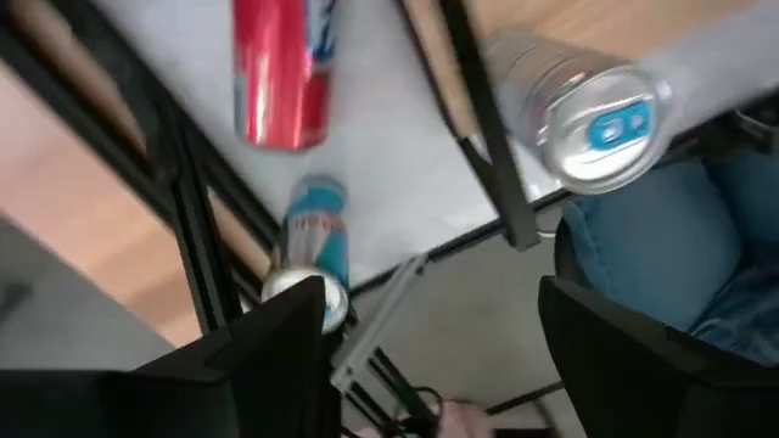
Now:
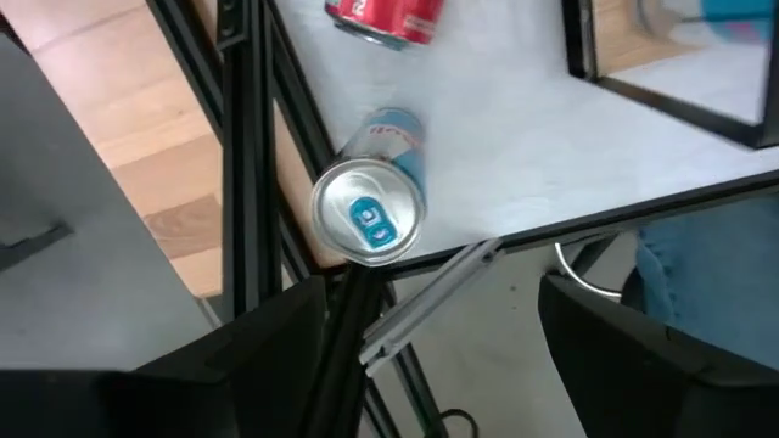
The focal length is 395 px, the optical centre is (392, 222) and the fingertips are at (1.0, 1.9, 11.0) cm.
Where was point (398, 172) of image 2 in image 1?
[322, 272]
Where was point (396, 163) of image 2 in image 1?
[319, 263]
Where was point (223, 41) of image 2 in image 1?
[161, 172]
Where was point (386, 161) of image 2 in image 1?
[311, 266]
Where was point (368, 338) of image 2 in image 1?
[335, 364]
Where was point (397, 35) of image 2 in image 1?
[296, 148]
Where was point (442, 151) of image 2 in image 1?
[362, 197]
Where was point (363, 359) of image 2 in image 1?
[334, 381]
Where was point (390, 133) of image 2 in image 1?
[310, 226]
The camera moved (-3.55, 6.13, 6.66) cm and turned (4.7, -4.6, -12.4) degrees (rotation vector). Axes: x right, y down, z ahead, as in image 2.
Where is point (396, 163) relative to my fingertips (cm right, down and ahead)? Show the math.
Match in image 1: (319, 263)
Lens distortion: small
Without the rotation = (319, 263) rotated by (-4.7, 4.6, 12.4) degrees = (340, 282)
Parallax in y = 282 - 163 = 119 px
Pixels from centre = 282 - 222 = 60 px
Depth = (focal length * move down - pixels from centre * move ahead) / parallax = (395 * 6.13 - 60 * 6.66) / 119 = (2421.35 - 399.6) / 119 = 2021.75 / 119 = 17.0 cm
Right of the camera = (x - centre x) * depth / focal length = (396 - 392) * 17.0 / 395 = 0.2 cm
Down from the camera = (y - centre y) * depth / focal length = (163 - 222) * 17.0 / 395 = -2.5 cm
From the fingertips = (right, down, depth) - fingertips = (0.2, -2.5, 17.0) - (1.0, 1.9, 11.0) = (-0.8, -4.4, 6.0) cm
Is that point where the fingertips would close? no
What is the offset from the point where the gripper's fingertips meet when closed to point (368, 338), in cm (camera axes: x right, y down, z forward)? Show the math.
Match in image 1: (335, 364)
Lens distortion: small
Without the rotation = (335, 364) rotated by (-4.7, 4.6, 12.4) degrees = (332, 387)
Parallax in y = 387 - 338 = 49 px
Pixels from centre = 387 - 222 = 165 px
Depth = (focal length * move down - pixels from centre * move ahead) / parallax = (395 * 6.13 - 165 * 6.66) / 49 = (2421.35 - 1098.9) / 49 = 1322.45 / 49 = 27.0 cm
Right of the camera = (x - centre x) * depth / focal length = (368 - 392) * 27.0 / 395 = -1.6 cm
Down from the camera = (y - centre y) * depth / focal length = (338 - 222) * 27.0 / 395 = 7.9 cm
From the fingertips = (right, down, depth) - fingertips = (-1.6, 7.9, 27.0) - (1.0, 1.9, 11.0) = (-2.6, 6.0, 16.0) cm
Is that point where the fingertips would close? no
